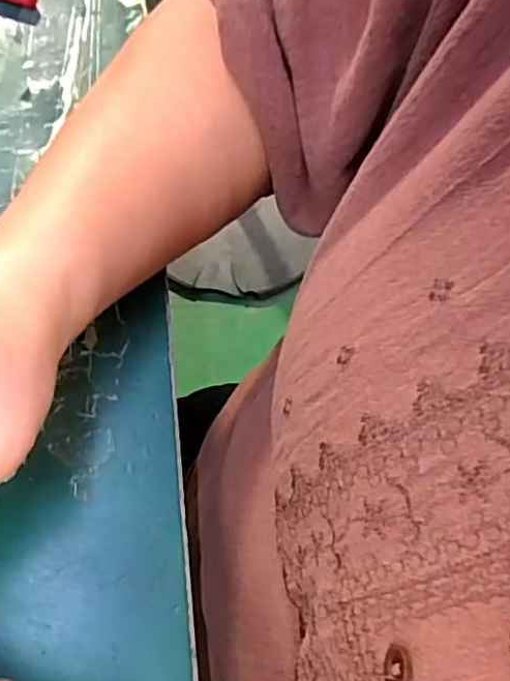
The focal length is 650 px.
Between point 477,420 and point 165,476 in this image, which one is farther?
point 165,476

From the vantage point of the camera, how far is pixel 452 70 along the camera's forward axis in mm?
211

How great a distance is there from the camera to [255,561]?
27.4 centimetres

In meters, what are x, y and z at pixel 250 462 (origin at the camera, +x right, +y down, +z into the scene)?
(-0.003, 0.058, 0.302)

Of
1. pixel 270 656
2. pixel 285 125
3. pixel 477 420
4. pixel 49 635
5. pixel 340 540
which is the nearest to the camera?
pixel 477 420

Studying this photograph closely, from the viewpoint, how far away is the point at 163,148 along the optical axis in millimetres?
260

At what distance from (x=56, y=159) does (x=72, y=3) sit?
0.17m

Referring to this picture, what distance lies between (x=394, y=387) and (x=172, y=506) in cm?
11.1

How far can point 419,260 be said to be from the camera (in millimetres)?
204

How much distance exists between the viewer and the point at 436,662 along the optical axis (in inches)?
6.47

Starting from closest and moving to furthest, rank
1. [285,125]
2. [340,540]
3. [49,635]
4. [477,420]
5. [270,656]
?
[477,420], [340,540], [49,635], [270,656], [285,125]

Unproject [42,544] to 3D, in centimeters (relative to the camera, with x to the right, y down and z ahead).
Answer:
(-8.6, 8.3, 24.4)

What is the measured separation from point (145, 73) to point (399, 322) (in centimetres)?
15.3

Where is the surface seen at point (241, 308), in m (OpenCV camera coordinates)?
(-0.030, -0.048, 1.144)

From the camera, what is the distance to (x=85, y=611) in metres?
0.24

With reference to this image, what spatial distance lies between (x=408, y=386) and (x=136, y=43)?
19.0 centimetres

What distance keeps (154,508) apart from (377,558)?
10.3 centimetres

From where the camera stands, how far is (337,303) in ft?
0.74

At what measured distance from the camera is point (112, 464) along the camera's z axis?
0.862ft

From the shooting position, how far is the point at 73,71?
35.1 centimetres

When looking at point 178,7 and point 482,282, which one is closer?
point 482,282

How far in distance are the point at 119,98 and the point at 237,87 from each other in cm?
4.8

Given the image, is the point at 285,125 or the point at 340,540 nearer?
the point at 340,540
